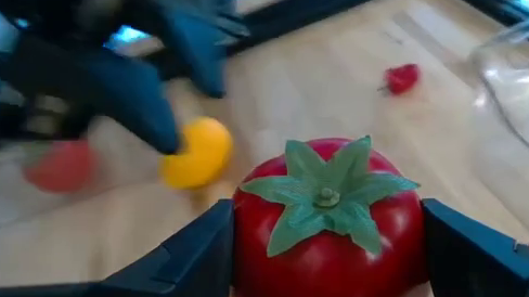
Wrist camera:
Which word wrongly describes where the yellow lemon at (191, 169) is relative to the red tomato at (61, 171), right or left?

left

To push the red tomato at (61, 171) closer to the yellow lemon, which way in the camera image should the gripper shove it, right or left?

right

